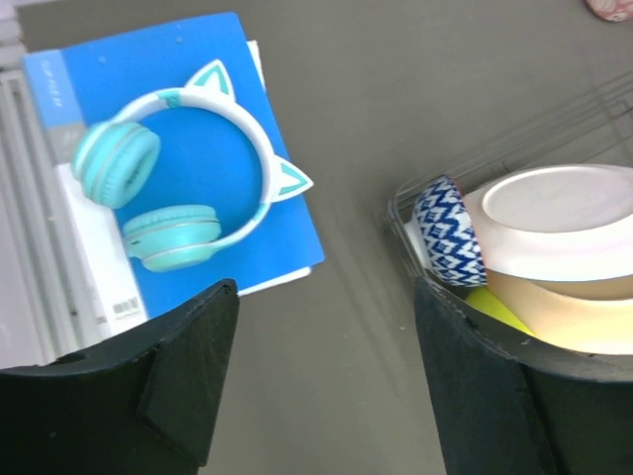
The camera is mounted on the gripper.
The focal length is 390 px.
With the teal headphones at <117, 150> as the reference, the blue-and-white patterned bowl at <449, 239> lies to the right in the picture.
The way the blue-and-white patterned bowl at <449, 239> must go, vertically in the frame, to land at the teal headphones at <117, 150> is up.
